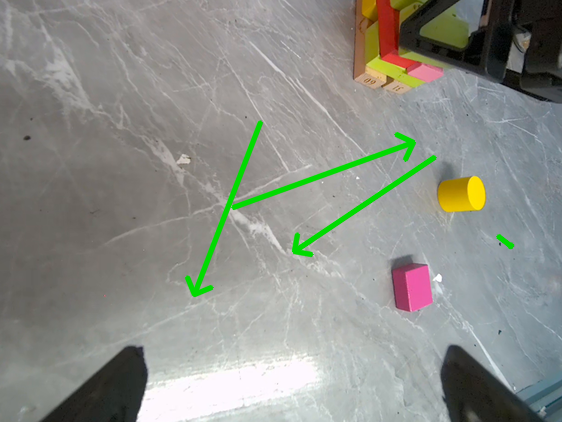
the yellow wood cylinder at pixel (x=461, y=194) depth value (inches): 11.3
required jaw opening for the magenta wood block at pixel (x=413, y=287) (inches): 1.3
